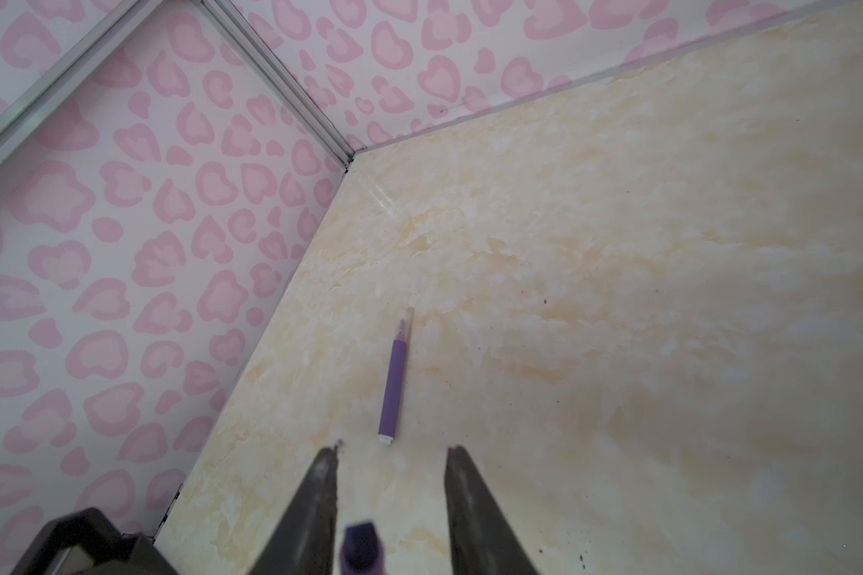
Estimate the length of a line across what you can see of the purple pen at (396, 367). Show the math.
Actual span: about 14.0 cm
Edges: (385, 443), (406, 309)
Span in the image = sqrt((406 - 385)^2 + (443 - 309)^2) = 136 px
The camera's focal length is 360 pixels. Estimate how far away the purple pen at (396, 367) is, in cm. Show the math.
Distance from the camera = focal length * actual span / span in the image = 360 * 14.0 / 136 = 37.1 cm
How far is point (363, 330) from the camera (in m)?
0.458
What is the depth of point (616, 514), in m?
0.228
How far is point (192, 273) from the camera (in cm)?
60.8
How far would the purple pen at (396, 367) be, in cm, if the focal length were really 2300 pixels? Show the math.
Distance from the camera = focal length * actual span / span in the image = 2300 * 14.0 / 136 = 236.8 cm
